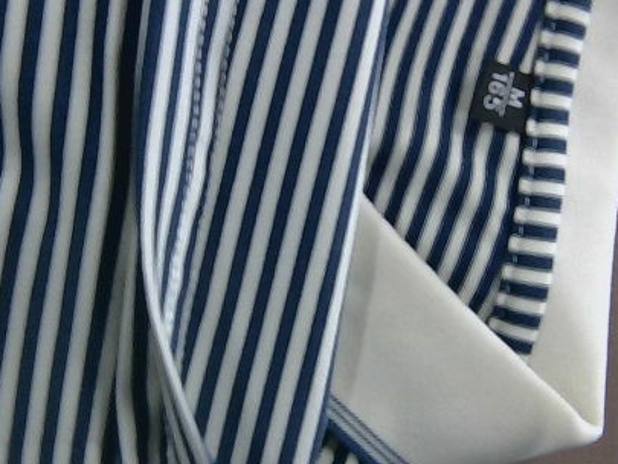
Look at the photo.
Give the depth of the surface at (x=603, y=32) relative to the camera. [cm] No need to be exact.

16 cm

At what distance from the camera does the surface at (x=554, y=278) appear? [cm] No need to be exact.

16 cm

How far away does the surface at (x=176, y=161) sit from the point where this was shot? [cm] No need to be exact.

13 cm

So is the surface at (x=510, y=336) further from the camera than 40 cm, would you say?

No

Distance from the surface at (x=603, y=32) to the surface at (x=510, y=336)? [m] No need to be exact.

0.07 m

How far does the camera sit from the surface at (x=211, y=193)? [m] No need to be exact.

0.14 m

